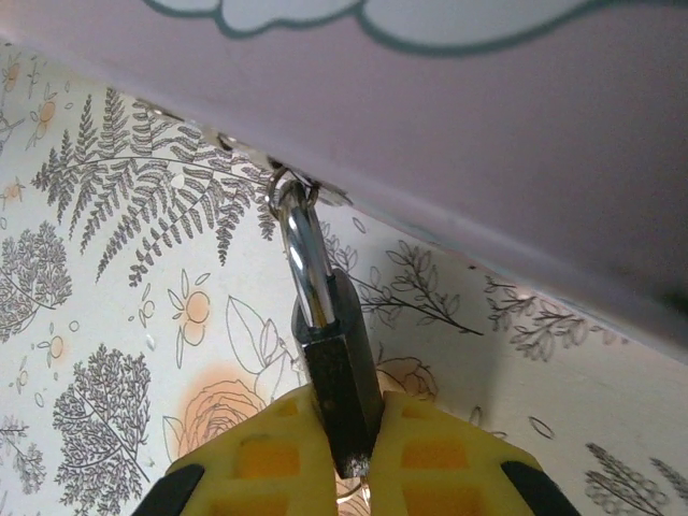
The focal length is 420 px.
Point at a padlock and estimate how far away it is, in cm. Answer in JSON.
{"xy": [342, 376], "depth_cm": 7.4}
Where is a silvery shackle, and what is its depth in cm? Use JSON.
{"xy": [304, 258], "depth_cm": 7.4}
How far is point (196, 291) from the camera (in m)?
0.139
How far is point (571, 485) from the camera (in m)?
0.082
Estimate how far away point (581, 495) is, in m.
0.081
